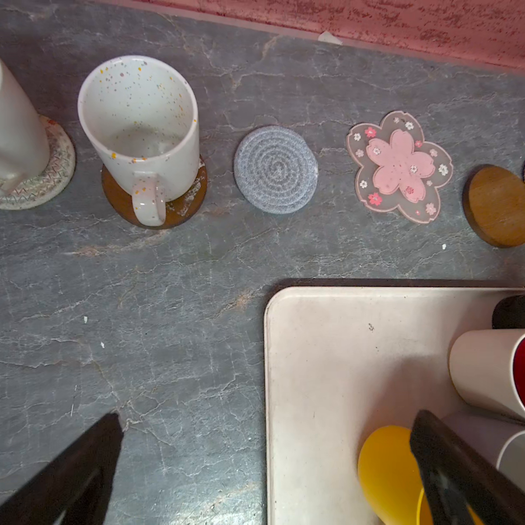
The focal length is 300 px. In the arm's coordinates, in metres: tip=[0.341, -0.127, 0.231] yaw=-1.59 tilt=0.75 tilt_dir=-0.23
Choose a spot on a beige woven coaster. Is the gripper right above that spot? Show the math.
Beige woven coaster: at (56, 175)
Going straight down, the gripper lands at: (225, 370)
Offset right in the image ≈ -0.183 m
Offset up in the image ≈ 0.185 m
Image right, in the arm's axes = (cos(yaw), sin(yaw)) = (cos(-1.59), sin(-1.59)) = (-0.019, -1.000)
Image up, in the arm's axes = (-sin(yaw), cos(yaw)) = (1.000, -0.019)
Move = offset right · image right + offset up · image up = -0.183 · (-0.019, -1.000) + 0.185 · (1.000, -0.019) = (0.188, 0.179) m
Target = tip + move = (0.341, -0.127) + (0.188, 0.179) = (0.529, 0.052) m
Distance to move = √(0.188² + 0.179²) = 0.260 m
Lined up (within 0.02 m)? 0.260 ≥ 0.02, so no
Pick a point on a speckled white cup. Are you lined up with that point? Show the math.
Speckled white cup: at (141, 123)
Going straight down, the gripper lands at: (225, 370)
Offset right in the image ≈ -0.097 m
Offset up in the image ≈ 0.231 m
Image right, in the arm's axes = (cos(yaw), sin(yaw)) = (cos(-1.59), sin(-1.59)) = (-0.019, -1.000)
Image up, in the arm's axes = (-sin(yaw), cos(yaw)) = (1.000, -0.019)
Move = offset right · image right + offset up · image up = -0.097 · (-0.019, -1.000) + 0.231 · (1.000, -0.019) = (0.233, 0.093) m
Target = tip + move = (0.341, -0.127) + (0.233, 0.093) = (0.574, -0.034) m
Distance to move = √(0.233² + 0.093²) = 0.251 m
Lined up (within 0.02 m)? 0.251 ≥ 0.02, so no
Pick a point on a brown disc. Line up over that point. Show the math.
Brown disc: at (187, 204)
Going straight down, the gripper lands at: (225, 370)
Offset right in the image ≈ -0.047 m
Offset up in the image ≈ 0.162 m
Image right, in the arm's axes = (cos(yaw), sin(yaw)) = (cos(-1.59), sin(-1.59)) = (-0.019, -1.000)
Image up, in the arm's axes = (-sin(yaw), cos(yaw)) = (1.000, -0.019)
Move = offset right · image right + offset up · image up = -0.047 · (-0.019, -1.000) + 0.162 · (1.000, -0.019) = (0.163, 0.044) m
Target = tip + move = (0.341, -0.127) + (0.163, 0.044) = (0.504, -0.083) m
Distance to move = √(0.163² + 0.044²) = 0.169 m
Already lined up (within 0.02 m)? 0.169 ≥ 0.02, so no
